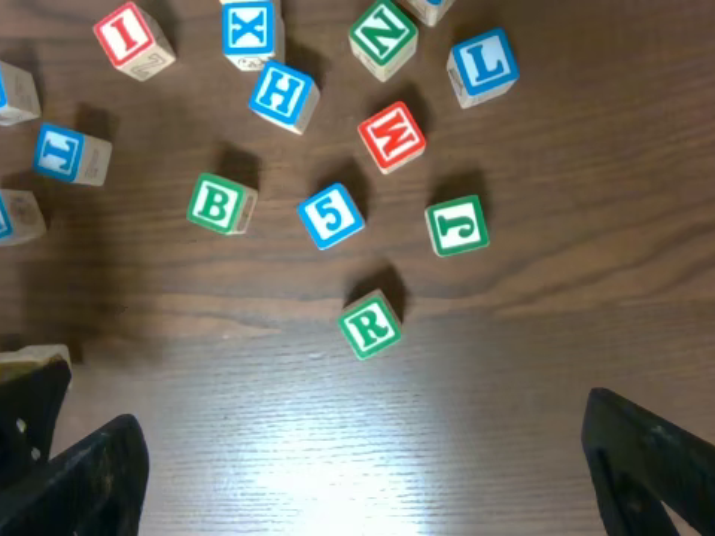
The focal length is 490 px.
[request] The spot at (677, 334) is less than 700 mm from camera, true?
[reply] yes
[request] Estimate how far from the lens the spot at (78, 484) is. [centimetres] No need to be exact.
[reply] 7 cm
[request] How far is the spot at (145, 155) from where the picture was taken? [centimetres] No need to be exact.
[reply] 32 cm
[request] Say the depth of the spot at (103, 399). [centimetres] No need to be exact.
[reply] 34 cm
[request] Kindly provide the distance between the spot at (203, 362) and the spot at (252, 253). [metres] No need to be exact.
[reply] 0.08 m
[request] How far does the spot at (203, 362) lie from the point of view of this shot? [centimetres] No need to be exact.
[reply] 33 cm
